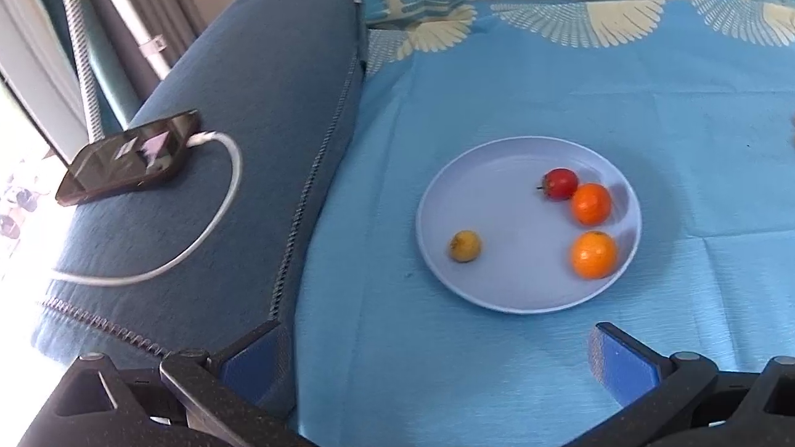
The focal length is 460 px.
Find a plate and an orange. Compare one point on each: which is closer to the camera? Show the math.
Plate: pixel (487, 191), depth ≈ 44.0 cm
Orange: pixel (593, 252), depth ≈ 35.0 cm
Compare the depths: 35.0 < 44.0
Answer: orange
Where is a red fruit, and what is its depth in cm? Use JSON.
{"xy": [559, 183], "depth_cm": 41.3}
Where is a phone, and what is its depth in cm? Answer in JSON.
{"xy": [138, 158], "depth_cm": 31.1}
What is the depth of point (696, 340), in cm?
31.5
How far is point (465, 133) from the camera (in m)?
0.511
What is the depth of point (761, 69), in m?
0.494
